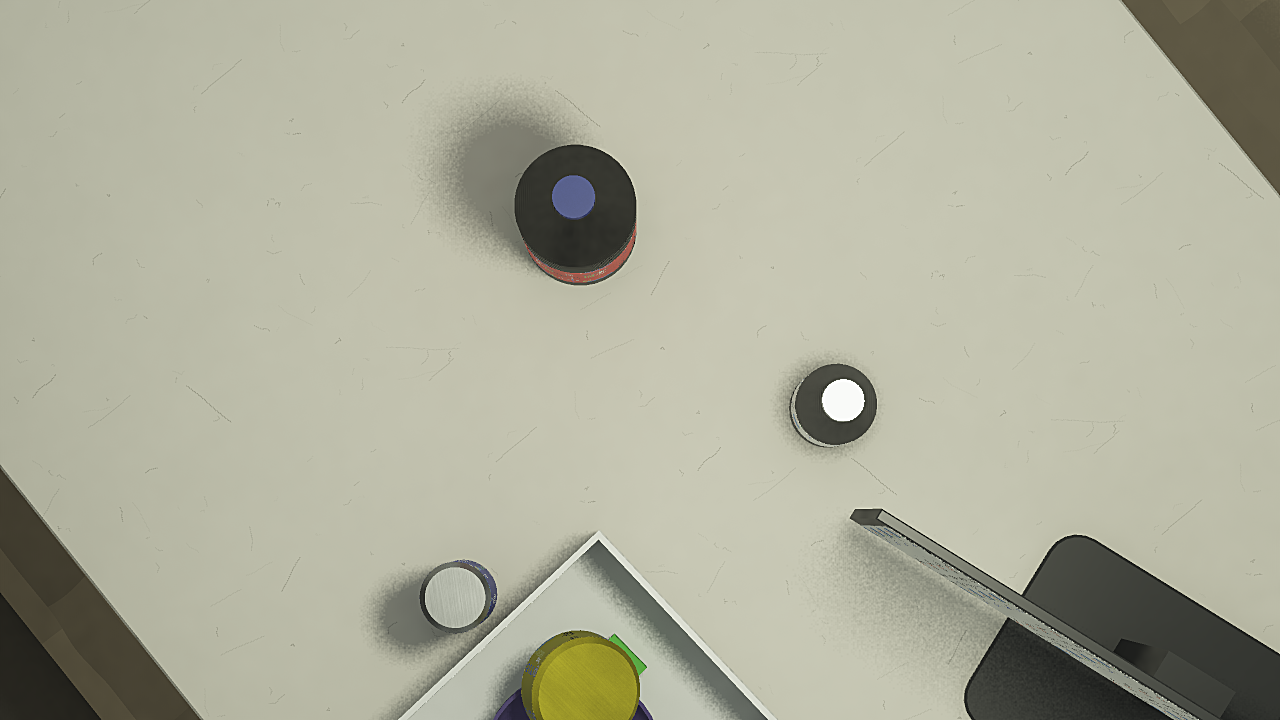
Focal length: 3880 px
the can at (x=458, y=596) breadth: 6 centimeters
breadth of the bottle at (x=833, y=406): 7 centimeters
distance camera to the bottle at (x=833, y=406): 278 centimeters
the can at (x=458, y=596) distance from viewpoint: 287 centimeters
